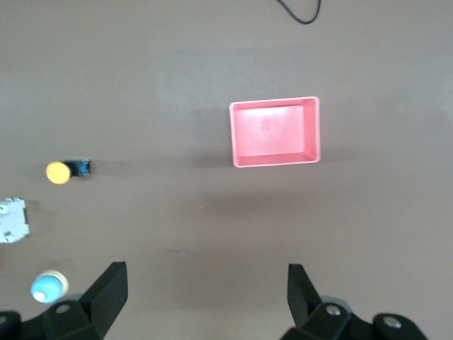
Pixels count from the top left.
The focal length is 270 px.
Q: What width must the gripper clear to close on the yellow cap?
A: 0.042 metres
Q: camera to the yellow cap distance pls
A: 0.466 metres
